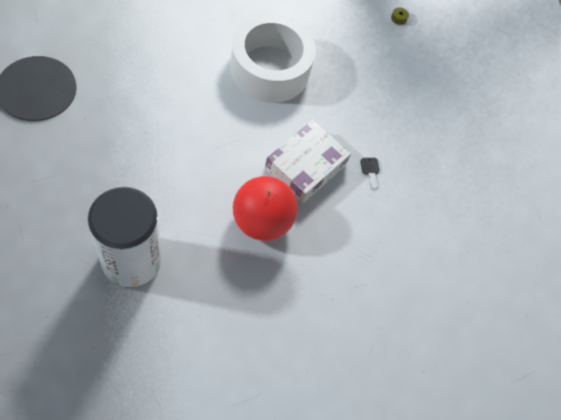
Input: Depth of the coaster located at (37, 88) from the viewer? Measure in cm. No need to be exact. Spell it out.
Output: eighty-two centimetres
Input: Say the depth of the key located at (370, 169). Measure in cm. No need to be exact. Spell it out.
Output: eighty-four centimetres
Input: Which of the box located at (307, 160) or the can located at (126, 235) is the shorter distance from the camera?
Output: the can
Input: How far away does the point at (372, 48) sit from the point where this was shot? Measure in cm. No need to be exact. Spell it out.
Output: ninety-two centimetres
